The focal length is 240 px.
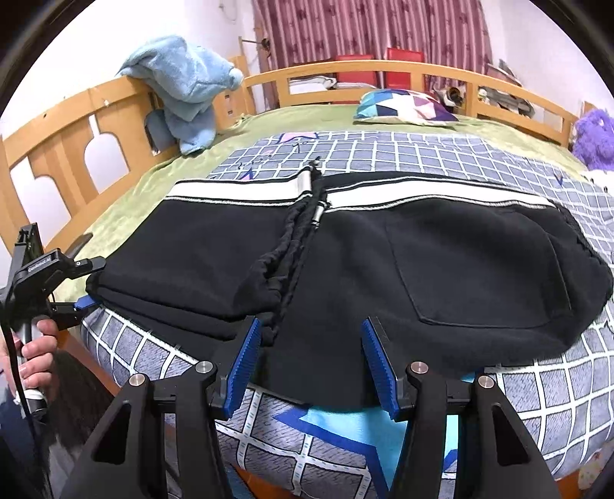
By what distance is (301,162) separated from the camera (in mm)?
411

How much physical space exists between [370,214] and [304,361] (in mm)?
170

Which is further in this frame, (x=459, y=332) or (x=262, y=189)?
(x=262, y=189)

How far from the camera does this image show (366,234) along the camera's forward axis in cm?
22.1

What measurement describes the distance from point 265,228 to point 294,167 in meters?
0.20

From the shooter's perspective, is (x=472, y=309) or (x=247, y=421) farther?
(x=472, y=309)

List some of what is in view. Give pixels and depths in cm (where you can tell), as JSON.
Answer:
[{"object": "light blue towel", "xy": [184, 84], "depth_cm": 48.9}, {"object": "white striped waistband", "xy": [238, 191], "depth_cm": 31.0}, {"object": "patterned pillow", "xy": [406, 105], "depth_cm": 62.2}, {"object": "black drawstring", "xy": [291, 238], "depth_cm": 23.3}, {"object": "grey checked blanket", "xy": [422, 153], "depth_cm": 38.7}, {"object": "purple plush toy", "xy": [592, 136]}]

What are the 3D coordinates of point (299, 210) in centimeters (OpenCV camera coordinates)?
(-1.3, -5.9, 26.2)

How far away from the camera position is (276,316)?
0.17 meters

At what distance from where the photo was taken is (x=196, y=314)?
7.19 inches

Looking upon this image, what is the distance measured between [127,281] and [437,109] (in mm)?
926

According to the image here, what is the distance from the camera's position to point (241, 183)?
32.1 centimetres

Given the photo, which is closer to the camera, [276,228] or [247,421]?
[247,421]

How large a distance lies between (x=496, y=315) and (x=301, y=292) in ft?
0.52

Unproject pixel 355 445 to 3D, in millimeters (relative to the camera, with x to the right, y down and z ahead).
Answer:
(26, 108, 107)

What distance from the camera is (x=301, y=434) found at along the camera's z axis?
117 millimetres

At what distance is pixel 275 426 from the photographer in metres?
0.12

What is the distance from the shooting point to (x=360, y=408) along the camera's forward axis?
0.12 meters
